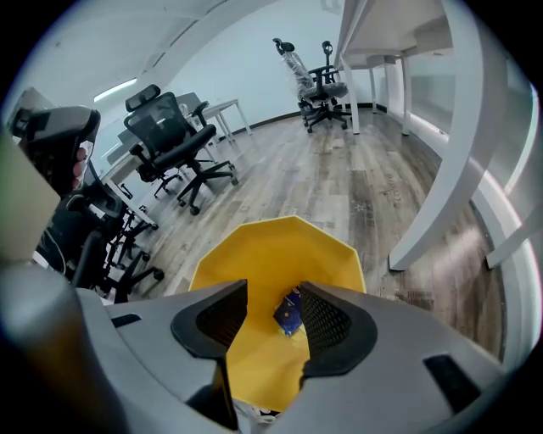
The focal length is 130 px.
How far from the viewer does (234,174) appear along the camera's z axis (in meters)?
1.133

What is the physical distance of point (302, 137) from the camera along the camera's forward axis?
3.983ft

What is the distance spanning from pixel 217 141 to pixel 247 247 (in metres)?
4.147

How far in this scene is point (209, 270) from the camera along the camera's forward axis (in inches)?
7.22

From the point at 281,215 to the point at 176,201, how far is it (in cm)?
139.1

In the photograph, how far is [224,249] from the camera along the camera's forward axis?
0.626 ft

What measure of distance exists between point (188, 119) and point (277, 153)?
1180 mm

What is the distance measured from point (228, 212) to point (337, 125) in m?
1.573

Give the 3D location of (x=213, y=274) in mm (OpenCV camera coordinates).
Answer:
(-93, 89, 187)

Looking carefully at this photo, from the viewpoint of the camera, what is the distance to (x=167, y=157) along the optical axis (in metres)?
0.613

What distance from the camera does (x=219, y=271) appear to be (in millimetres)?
193

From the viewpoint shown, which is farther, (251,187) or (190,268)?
(251,187)

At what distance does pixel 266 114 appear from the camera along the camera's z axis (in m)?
2.451

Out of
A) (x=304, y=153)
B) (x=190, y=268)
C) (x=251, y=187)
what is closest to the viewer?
(x=190, y=268)

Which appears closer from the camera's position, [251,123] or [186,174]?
[186,174]

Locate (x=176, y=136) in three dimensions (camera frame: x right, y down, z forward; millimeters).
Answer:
(-844, -738, 866)

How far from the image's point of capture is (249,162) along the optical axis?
3.972 ft
